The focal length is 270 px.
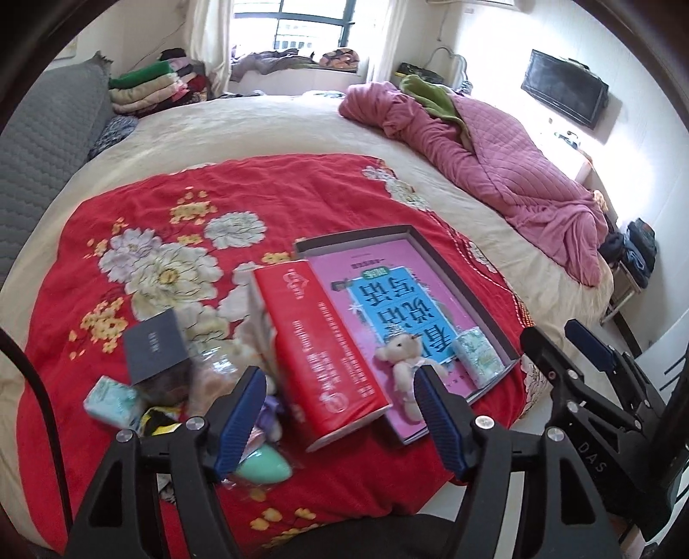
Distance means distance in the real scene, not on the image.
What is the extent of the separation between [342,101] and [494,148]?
2.310 feet

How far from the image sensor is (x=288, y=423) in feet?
0.755

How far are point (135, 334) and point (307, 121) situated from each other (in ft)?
3.472

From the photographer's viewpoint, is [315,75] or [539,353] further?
[315,75]

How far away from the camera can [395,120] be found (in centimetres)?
84.1

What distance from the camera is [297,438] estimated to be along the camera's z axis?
23.1cm

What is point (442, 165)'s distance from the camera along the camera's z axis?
0.757 metres

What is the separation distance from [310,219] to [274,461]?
397 millimetres

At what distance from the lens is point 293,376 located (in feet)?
0.674

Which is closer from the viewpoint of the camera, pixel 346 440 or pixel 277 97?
pixel 346 440

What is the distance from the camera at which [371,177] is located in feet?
2.012

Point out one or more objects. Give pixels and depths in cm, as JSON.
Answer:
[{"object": "red floral blanket", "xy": [181, 224], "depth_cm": 41.3}, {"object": "green tissue pack", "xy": [477, 355], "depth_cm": 30.7}, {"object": "shallow grey box", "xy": [470, 297], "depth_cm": 38.1}, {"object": "small beige teddy bear", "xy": [404, 366], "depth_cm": 27.9}, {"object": "pink quilt", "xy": [495, 151], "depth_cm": 70.9}, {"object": "red box", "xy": [327, 353], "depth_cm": 22.1}]

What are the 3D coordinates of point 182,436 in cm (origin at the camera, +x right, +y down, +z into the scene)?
(-5.0, 4.3, 6.4)

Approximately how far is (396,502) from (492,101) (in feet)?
9.628

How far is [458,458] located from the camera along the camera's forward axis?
0.064m

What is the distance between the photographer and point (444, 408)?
83 mm

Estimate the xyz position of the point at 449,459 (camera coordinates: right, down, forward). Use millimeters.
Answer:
(35, 51, 70)

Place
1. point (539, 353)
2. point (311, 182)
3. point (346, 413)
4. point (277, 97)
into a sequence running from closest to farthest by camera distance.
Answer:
point (539, 353) < point (346, 413) < point (311, 182) < point (277, 97)
